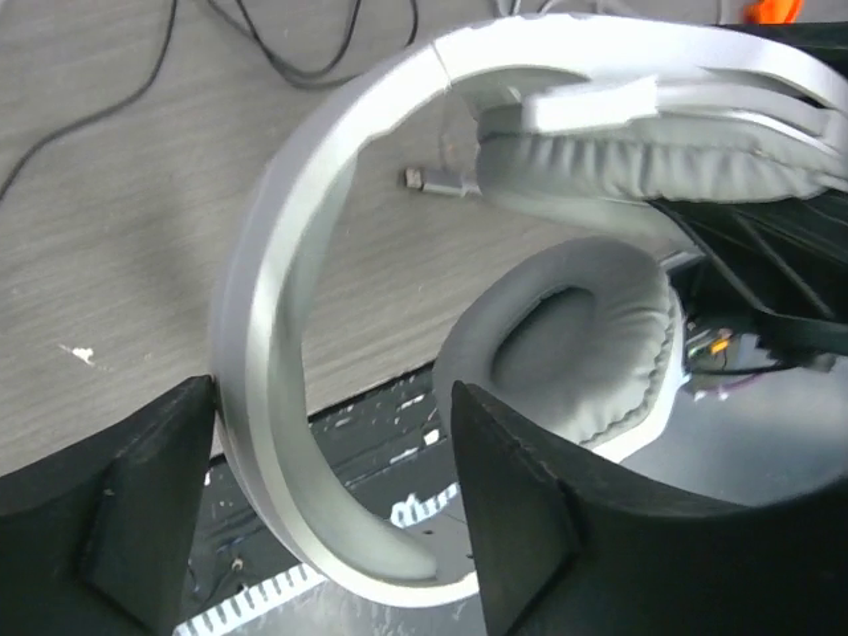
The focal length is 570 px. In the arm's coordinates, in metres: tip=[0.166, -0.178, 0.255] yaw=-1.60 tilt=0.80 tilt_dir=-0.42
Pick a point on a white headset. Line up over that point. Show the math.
White headset: pixel (685, 111)
Spot straight below the gripper: (199, 296)
Gap right in the image ≈ 0.075 m
Gap up in the image ≈ 0.068 m
Image right, in the arm's axes = (cos(yaw), sin(yaw)) = (cos(-1.60), sin(-1.60)) = (-0.029, -1.000)
Image up, in the arm's axes = (-sin(yaw), cos(yaw)) = (1.000, -0.029)
Move = gap right · image right + gap up · image up = 0.075 · (-0.029, -1.000) + 0.068 · (1.000, -0.029) = (0.066, -0.077) m
New position = tip + move = (0.166, -0.178) + (0.066, -0.077) = (0.232, -0.255) m
Distance to move = √(0.066² + (-0.077)²) = 0.101 m
Already lined up (within 0.02 m)? 0.101 ≥ 0.02, so no
